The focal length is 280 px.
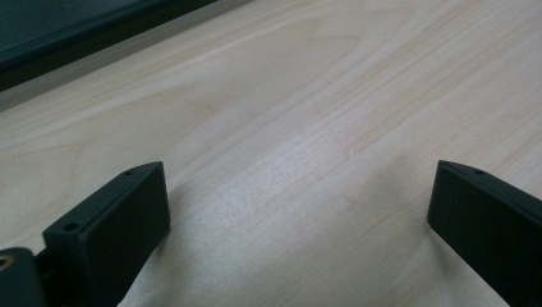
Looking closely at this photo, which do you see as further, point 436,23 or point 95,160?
point 436,23

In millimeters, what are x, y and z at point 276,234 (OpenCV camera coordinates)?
(3, 37, 128)

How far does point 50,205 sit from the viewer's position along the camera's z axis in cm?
13.0

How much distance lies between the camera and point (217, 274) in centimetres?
12.0

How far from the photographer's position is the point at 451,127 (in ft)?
0.517

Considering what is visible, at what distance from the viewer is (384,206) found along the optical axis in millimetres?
136

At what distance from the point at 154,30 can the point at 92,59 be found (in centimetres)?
4.3

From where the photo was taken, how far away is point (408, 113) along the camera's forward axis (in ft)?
0.527

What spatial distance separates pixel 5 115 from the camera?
151 mm

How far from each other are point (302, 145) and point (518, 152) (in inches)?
4.70

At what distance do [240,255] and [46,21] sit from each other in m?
0.180

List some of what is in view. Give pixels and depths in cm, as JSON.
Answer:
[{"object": "rack", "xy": [77, 32], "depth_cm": 16.3}]

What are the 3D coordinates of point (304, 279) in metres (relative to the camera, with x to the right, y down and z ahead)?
(0.015, 0.055, 0.120)

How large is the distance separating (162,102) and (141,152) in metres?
0.033

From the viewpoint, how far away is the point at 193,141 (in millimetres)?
148

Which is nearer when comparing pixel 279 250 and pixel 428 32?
pixel 279 250

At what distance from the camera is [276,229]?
12.9cm
